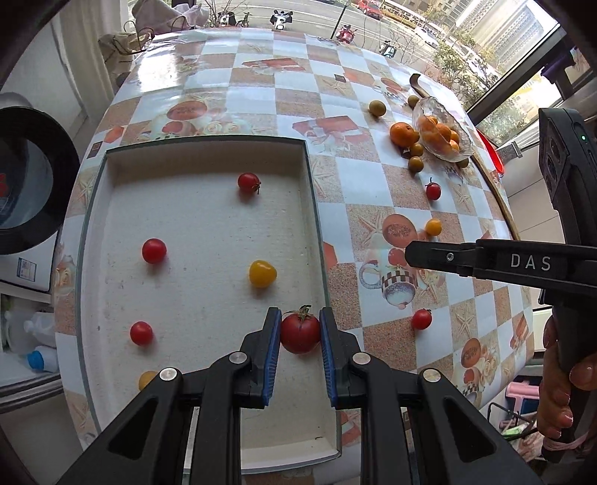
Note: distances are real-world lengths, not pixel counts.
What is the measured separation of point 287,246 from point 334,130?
0.573 ft

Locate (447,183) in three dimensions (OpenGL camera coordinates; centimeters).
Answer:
(23.3, 11.4, -30.0)

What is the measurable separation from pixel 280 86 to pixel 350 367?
1.135 ft

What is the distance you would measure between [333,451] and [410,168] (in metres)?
0.339

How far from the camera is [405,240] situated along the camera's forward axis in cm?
24.6

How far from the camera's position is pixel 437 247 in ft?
0.430

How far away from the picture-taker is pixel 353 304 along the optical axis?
0.212 m

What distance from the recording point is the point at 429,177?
0.290m

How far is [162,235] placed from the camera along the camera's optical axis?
179mm

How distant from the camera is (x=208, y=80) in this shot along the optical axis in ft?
0.796

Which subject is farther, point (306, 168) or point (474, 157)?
point (474, 157)

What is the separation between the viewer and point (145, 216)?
0.179 m

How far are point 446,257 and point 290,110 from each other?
9.98 inches

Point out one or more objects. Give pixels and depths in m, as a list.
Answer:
- tray [311,210]: 0.193 m
- red tomato [300,333]: 0.103 m

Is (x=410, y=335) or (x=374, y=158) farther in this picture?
(x=374, y=158)

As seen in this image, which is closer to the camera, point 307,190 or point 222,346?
point 222,346

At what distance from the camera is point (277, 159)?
0.728 feet

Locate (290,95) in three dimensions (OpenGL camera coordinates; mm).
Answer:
(-14, 223, -265)
